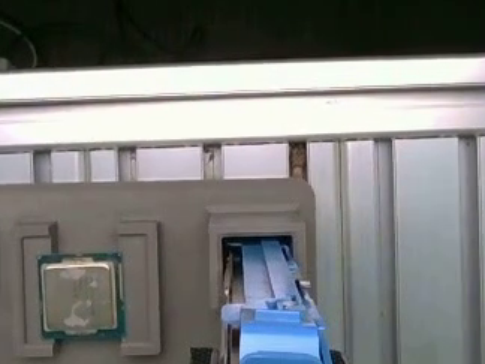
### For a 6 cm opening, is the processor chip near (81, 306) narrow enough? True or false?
true

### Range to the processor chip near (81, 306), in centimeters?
25.9

